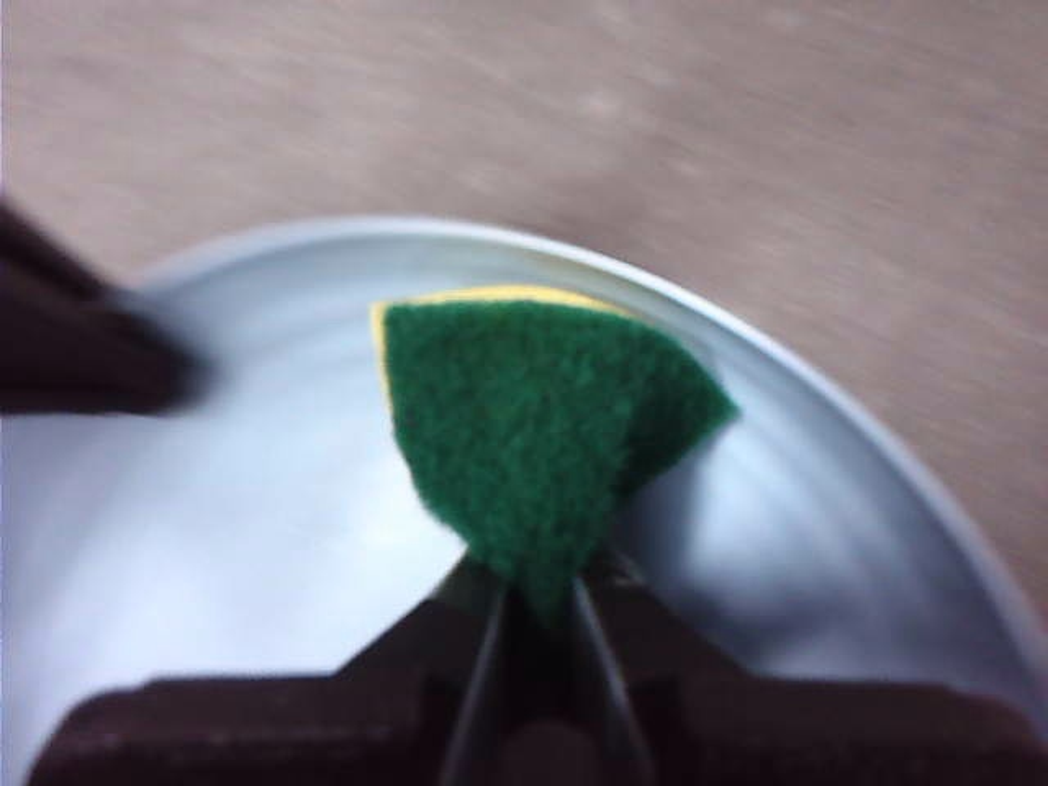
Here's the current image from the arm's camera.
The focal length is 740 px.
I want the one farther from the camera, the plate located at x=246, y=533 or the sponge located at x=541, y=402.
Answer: plate
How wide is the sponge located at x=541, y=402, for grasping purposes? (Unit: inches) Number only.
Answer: 1.8
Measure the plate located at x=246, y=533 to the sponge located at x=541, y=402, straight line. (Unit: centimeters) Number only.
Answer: 10.2
